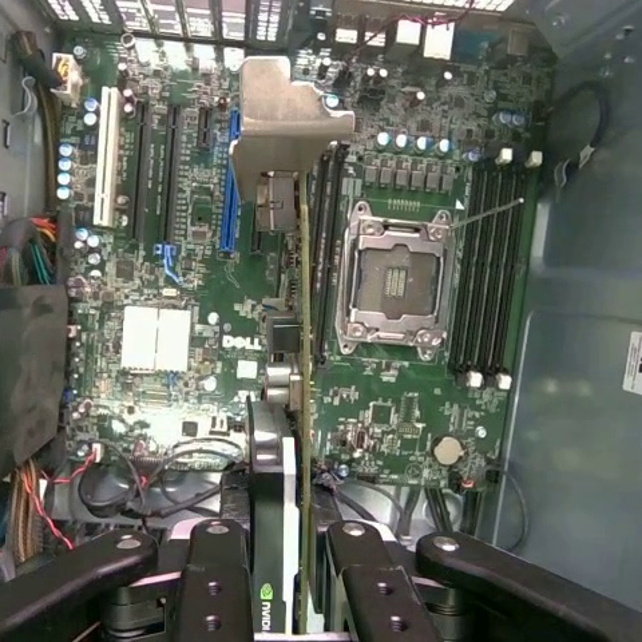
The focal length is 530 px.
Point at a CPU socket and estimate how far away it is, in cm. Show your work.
Position in the image: (395, 261)
Opposite edges: (389, 343), (401, 220)
Size in the image = √((401 − 389)² + (343 − 220)²) = 124 px
True size ≈ 8.3 cm
Depth = focal length × true size / size in the image = 530 × 8.3 / 124 = 35.5 cm
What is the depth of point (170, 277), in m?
0.353
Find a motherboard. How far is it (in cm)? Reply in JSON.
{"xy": [178, 280], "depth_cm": 35.1}
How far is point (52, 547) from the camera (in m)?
0.290
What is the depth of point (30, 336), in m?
0.277
